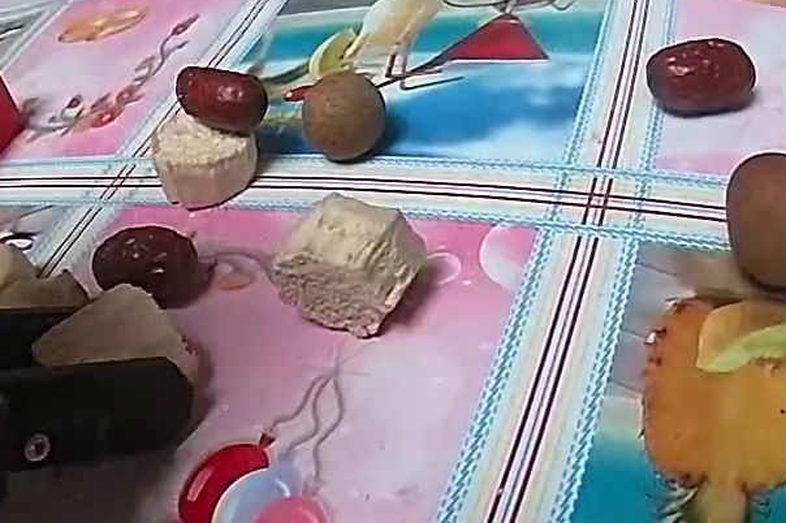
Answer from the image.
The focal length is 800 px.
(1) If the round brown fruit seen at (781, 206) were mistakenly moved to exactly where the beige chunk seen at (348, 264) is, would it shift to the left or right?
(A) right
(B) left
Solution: B
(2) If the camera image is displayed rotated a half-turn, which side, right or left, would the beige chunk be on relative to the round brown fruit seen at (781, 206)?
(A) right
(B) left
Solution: A
